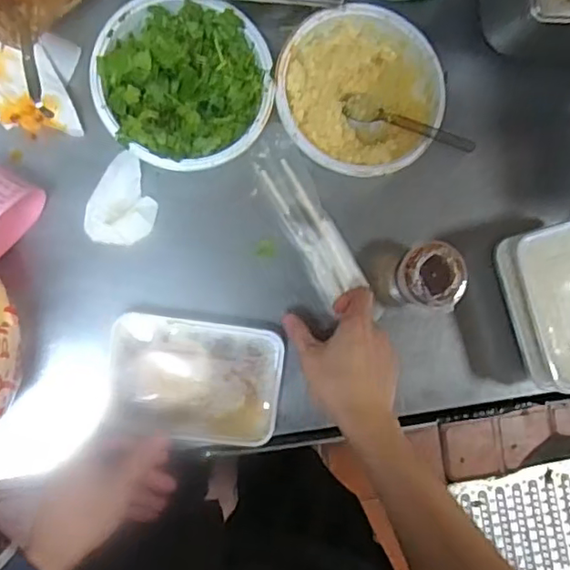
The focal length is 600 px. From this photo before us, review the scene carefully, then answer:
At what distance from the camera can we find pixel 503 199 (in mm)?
687

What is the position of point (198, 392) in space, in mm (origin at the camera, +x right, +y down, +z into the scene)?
(-85, 105, 579)

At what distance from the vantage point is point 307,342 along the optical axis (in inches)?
22.28

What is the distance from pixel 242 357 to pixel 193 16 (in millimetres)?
334

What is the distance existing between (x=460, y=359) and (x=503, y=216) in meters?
0.173

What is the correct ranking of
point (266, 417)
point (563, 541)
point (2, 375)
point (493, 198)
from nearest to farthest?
point (2, 375)
point (266, 417)
point (493, 198)
point (563, 541)

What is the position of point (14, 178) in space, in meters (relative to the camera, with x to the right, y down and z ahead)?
(-0.246, -0.096, 0.536)

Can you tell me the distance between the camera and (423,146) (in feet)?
2.008

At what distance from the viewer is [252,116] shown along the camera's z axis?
1.919 ft

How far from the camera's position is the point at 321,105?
608 mm

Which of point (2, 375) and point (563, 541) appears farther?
point (563, 541)

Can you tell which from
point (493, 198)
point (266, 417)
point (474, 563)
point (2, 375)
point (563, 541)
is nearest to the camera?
point (474, 563)

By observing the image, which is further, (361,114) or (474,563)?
(361,114)

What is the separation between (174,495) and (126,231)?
0.846ft

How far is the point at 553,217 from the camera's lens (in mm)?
691

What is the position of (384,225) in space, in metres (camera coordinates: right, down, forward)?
(0.112, -0.067, 0.679)

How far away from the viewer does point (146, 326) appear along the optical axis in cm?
57.3

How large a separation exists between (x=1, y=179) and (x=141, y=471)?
0.284 meters

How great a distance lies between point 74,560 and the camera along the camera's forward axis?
42.2 cm

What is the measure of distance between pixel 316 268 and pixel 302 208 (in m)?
0.064

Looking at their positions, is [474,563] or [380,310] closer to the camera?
[474,563]

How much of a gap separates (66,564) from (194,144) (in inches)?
14.91

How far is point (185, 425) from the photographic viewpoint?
57.5 cm
